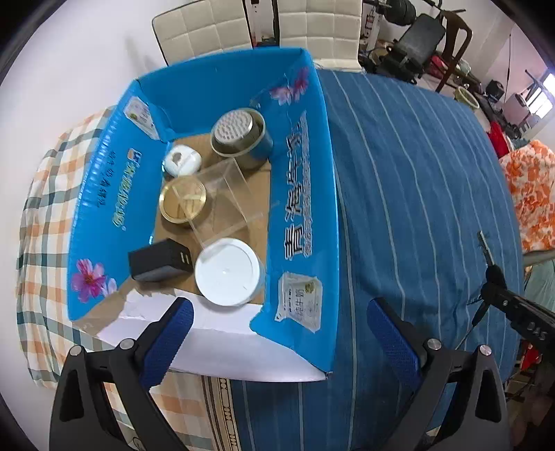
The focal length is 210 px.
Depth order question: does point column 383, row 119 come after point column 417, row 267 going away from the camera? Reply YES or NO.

YES

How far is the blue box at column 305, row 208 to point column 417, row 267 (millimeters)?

Around 177 mm.

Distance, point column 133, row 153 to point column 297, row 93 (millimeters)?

Looks like 220 mm.

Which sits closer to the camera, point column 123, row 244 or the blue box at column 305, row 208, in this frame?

Going with the blue box at column 305, row 208.

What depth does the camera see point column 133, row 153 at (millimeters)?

Close to 218 mm.

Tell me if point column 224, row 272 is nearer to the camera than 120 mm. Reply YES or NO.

NO

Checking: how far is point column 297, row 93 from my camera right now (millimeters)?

The depth is 205 mm.

